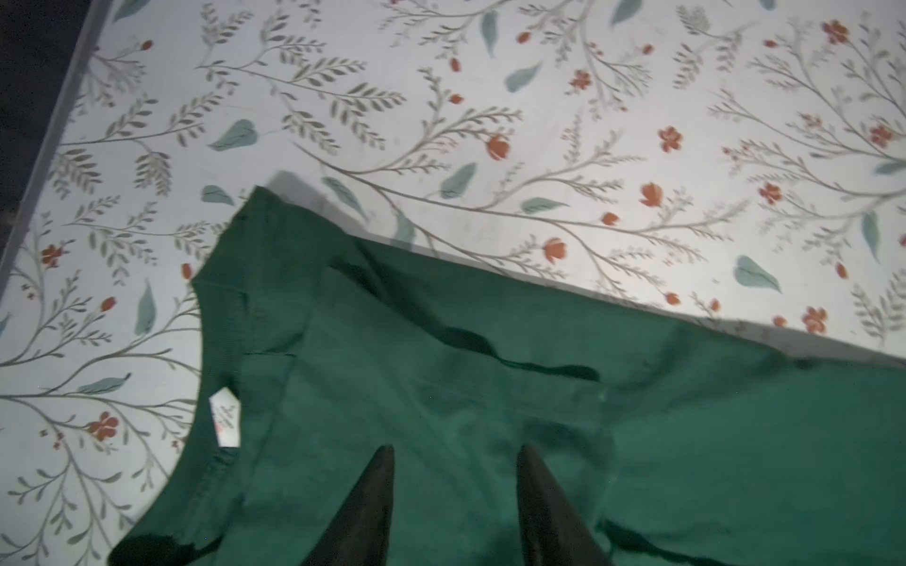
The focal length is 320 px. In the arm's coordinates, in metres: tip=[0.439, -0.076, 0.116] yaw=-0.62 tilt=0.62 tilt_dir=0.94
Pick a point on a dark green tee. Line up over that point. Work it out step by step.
Dark green tee: pixel (728, 453)
Where the gripper would land: (448, 401)
Gap right in the image ≈ 0.164 m
Gap up in the image ≈ -0.029 m
Image right, in the arm's axes = (cos(yaw), sin(yaw)) = (cos(-0.62), sin(-0.62)) = (0.814, -0.581)
Image up, in the arm's axes = (-sin(yaw), cos(yaw)) = (0.581, 0.814)
Move = gap right × image right + gap up × image up = 0.164 × (0.814, -0.581) + (-0.029) × (0.581, 0.814) = (0.117, -0.119) m
New position = tip + move = (0.439, -0.076) + (0.117, -0.119) = (0.556, -0.195) m
Distance to move = √(0.117² + (-0.119)²) = 0.167 m
Lined up to begin with (within 0.02 m)? 0.167 ≥ 0.02, so no
